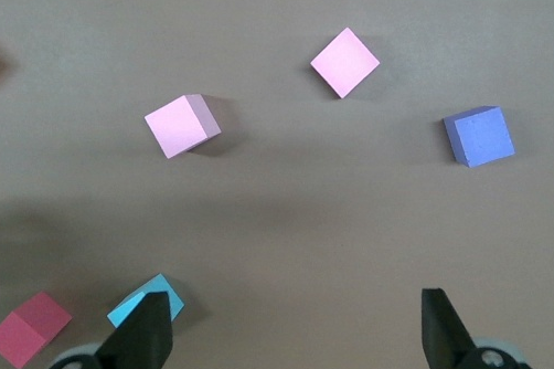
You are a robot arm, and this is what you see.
> I'm aiming for the pink block at pixel (343, 63): left or right from here?
Right.
> Relative to my fingertips, how far to the side is the purple block at pixel (479, 133) in millimetres? A rough figure will do.
199mm to the right.
> up/down in my cam frame to face the purple block at pixel (479, 133)
Up.
> How far up or down in the gripper frame must the TCP shift to be aligned with the pink block at pixel (343, 63) in millimetres? A rough figure will do.
110mm up.
